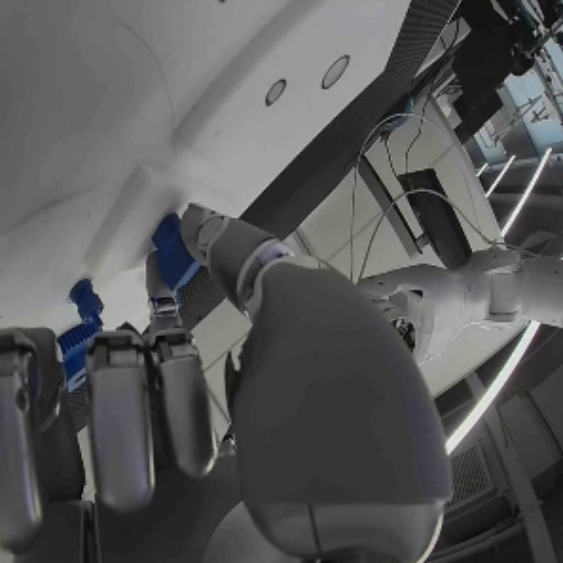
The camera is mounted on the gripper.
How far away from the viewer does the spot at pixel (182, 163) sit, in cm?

10.8 centimetres

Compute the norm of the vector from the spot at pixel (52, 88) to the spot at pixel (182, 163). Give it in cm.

7.0 centimetres

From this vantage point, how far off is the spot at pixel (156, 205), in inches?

4.3 inches

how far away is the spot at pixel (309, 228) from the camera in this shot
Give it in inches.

57.4 inches

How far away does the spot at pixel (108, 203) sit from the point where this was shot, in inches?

3.4 inches

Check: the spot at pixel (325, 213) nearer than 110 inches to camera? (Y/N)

Y

